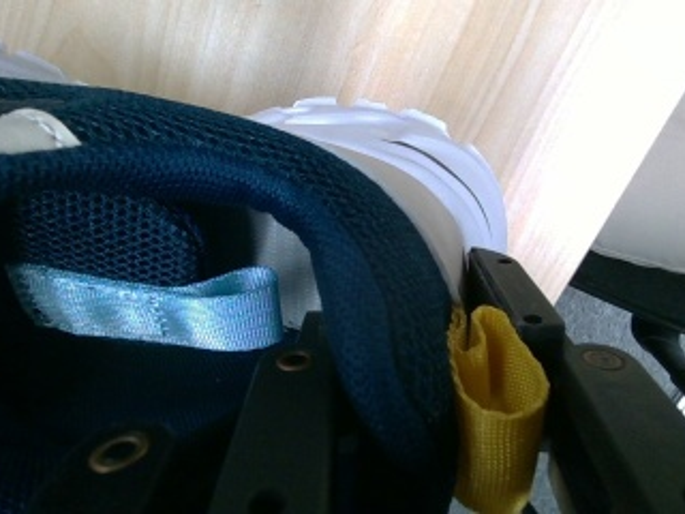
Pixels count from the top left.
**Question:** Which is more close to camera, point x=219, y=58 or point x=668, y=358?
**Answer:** point x=219, y=58

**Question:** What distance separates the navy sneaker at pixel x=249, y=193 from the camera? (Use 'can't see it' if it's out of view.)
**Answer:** roughly 8.1 cm

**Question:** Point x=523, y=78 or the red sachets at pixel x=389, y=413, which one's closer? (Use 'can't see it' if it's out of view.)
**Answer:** can't see it

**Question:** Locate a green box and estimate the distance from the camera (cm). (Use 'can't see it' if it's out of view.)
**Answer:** can't see it

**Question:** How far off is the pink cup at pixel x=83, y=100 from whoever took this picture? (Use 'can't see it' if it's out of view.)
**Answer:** can't see it

